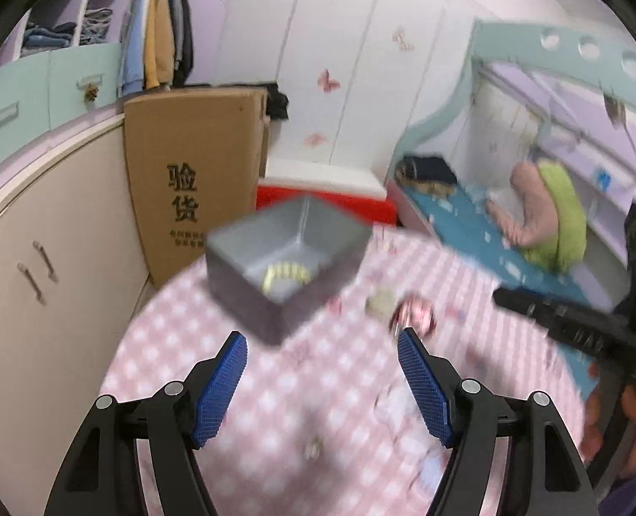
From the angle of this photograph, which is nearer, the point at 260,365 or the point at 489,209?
the point at 260,365

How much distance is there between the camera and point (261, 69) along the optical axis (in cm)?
110.4

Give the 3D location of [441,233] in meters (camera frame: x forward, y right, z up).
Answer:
(1.068, 0.542, 0.113)

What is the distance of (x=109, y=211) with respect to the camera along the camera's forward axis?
645 mm

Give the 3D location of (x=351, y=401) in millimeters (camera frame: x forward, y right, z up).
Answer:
(192, 27, -118)

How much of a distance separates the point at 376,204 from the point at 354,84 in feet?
2.311

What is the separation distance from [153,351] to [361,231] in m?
0.239

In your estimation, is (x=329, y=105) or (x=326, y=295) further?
(x=329, y=105)

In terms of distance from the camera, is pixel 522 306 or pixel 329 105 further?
pixel 329 105

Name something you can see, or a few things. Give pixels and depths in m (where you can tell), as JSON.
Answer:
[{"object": "pink checked tabletop", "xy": [324, 391], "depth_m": 0.196}, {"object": "yellow beaded bracelet", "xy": [287, 276]}]

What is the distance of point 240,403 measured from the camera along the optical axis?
17.4 cm

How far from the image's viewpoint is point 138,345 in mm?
185

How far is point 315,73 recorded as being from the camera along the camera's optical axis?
1158 millimetres

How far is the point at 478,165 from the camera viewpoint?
156.5 centimetres

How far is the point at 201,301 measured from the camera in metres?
0.240

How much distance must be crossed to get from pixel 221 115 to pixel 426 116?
1267mm

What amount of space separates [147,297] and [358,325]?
1097 mm

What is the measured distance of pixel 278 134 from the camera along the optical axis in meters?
1.373
